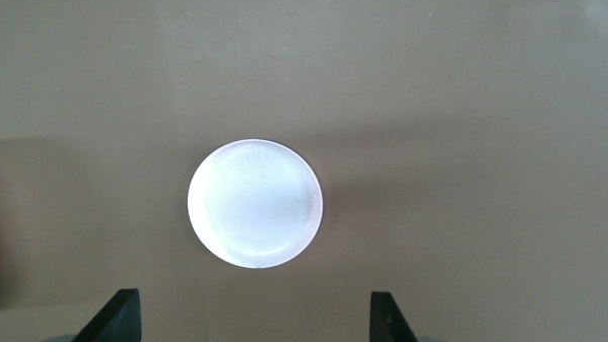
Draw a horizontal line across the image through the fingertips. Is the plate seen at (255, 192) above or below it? Above.
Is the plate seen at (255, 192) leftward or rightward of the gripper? Left.
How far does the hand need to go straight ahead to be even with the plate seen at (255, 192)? ~38.6 cm.
